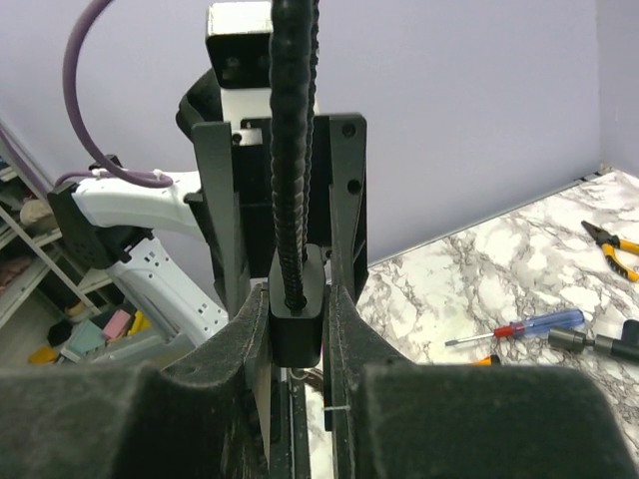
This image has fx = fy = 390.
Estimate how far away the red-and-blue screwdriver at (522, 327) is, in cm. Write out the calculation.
True span ≈ 19.4 cm
Edges: (445, 343), (583, 315)
Span in pixels = √((583 - 445)² + (343 - 315)²) = 141 px
Depth = focal length · true span / span in pixels = 390 · 19.4 / 141 = 53.7 cm
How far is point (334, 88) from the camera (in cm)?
70.5
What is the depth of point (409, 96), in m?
0.726
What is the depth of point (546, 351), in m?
0.537
